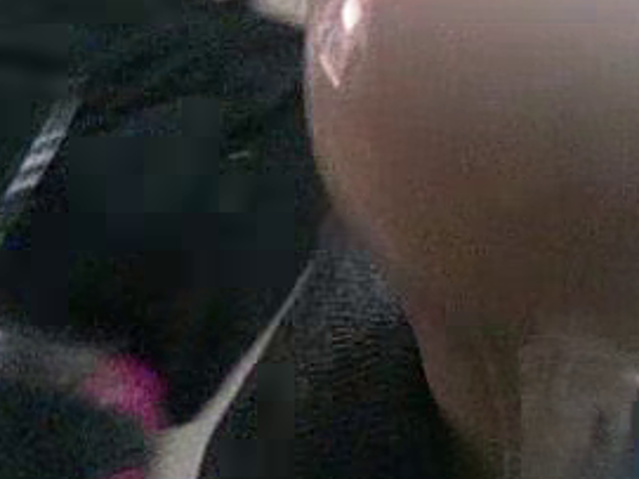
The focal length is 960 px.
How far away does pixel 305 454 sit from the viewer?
6.2 cm

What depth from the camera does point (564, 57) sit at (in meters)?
0.052

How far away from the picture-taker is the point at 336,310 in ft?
0.218

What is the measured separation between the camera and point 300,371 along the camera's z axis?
2.56 inches

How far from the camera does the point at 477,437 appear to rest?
0.204ft

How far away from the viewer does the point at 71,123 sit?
75.4 centimetres

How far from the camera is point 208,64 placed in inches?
32.73
